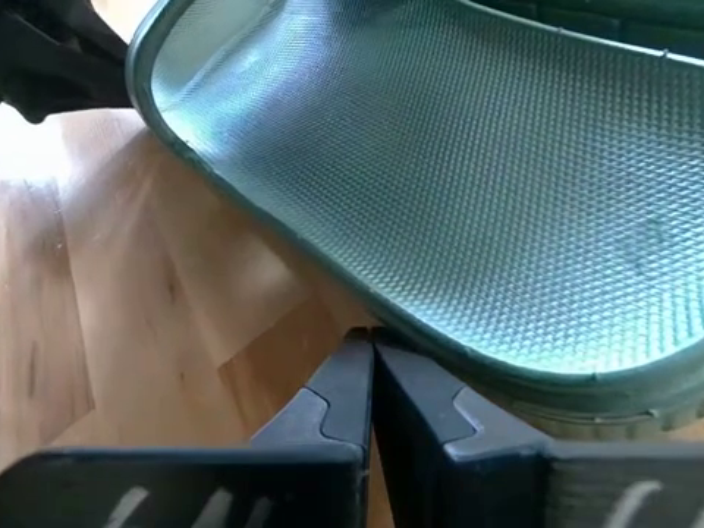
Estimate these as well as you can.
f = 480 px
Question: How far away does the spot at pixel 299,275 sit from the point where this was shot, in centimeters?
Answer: 15

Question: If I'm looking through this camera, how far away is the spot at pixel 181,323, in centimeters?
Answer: 15

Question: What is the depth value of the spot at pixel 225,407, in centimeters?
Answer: 13

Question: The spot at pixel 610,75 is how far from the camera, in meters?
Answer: 0.12

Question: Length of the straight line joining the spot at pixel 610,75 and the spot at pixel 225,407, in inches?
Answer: 5

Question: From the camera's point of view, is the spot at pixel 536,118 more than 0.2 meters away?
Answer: no

